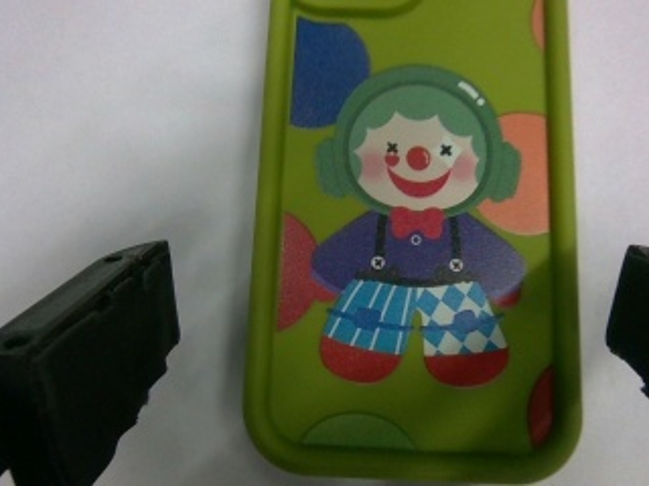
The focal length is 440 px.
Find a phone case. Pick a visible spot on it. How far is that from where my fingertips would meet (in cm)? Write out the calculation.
Where the fingertips would meet: pixel (388, 272), depth ≈ 11.4 cm
Phone case: pixel (414, 359), depth ≈ 10.0 cm
Forward = object depth - fingertip depth = 10.0 - 11.4 = -1.4 cm
Right of the fingertips ≈ 0.5 cm
Down from the fingertips ≈ 1.9 cm
Total distance = √(forward² + right² + down²) = √((-1.4)² + 0.5² + 1.9²) = 2.4 cm
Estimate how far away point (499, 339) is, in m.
0.101
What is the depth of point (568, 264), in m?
0.102
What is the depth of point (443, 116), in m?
0.108
